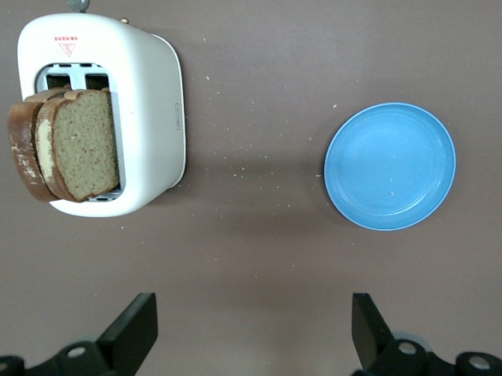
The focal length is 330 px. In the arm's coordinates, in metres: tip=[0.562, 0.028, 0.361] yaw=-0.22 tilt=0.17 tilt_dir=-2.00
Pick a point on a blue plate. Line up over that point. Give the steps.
Blue plate: at (390, 161)
Spot straight below the gripper: (278, 155)
Gap right in the image ≈ 0.174 m
Gap up in the image ≈ -0.011 m
Image right, in the arm's axes = (cos(yaw), sin(yaw)) = (cos(-0.22), sin(-0.22)) = (0.976, -0.218)
Image up, in the arm's axes = (-sin(yaw), cos(yaw)) = (0.218, 0.976)
Move = gap right × image right + gap up × image up = 0.174 × (0.976, -0.218) + (-0.011) × (0.218, 0.976) = (0.167, -0.049) m
New position = tip + move = (0.562, 0.028) + (0.167, -0.049) = (0.729, -0.021) m
Length of the move = √(0.167² + (-0.049)²) = 0.174 m
Already lined up (within 0.02 m)? 0.174 ≥ 0.02, so no
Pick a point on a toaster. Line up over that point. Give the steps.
Toaster: at (82, 50)
Spot straight below the gripper: (278, 155)
Gap right in the image ≈ -0.195 m
Gap up in the image ≈ 0.143 m
Image right, in the arm's axes = (cos(yaw), sin(yaw)) = (cos(-0.22), sin(-0.22)) = (0.976, -0.218)
Image up, in the arm's axes = (-sin(yaw), cos(yaw)) = (0.218, 0.976)
Move = gap right × image right + gap up × image up = -0.195 × (0.976, -0.218) + 0.143 × (0.218, 0.976) = (-0.159, 0.182) m
New position = tip + move = (0.562, 0.028) + (-0.159, 0.182) = (0.403, 0.210) m
Length of the move = √((-0.159)² + 0.182²) = 0.242 m
Already lined up (within 0.02 m)? 0.242 ≥ 0.02, so no
